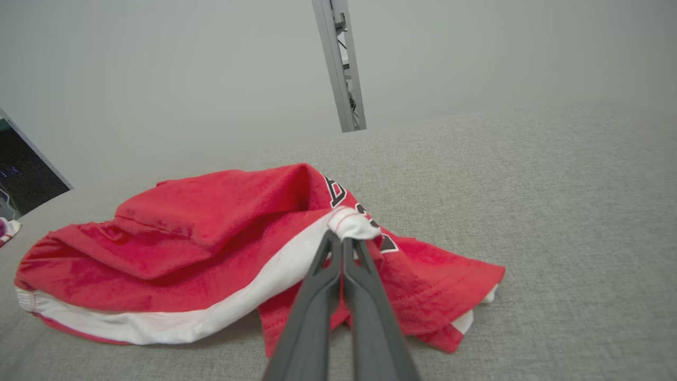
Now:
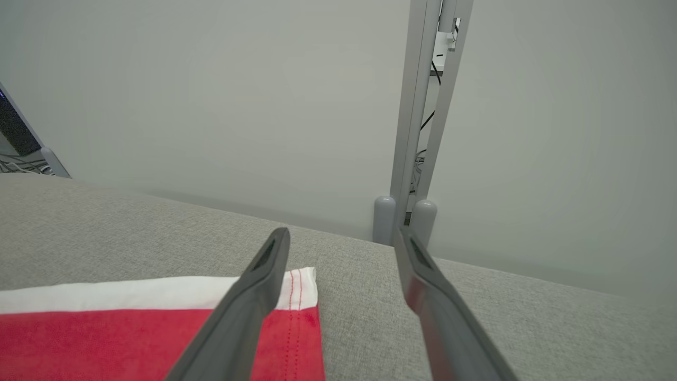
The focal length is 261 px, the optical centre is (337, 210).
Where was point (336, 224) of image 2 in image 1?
hidden
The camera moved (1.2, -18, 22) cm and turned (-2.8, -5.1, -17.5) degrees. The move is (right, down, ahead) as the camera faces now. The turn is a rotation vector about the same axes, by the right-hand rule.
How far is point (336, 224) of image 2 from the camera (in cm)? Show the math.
Same point in image 1: hidden, so can't triangulate
Depth by eye ≈ 53.1 cm
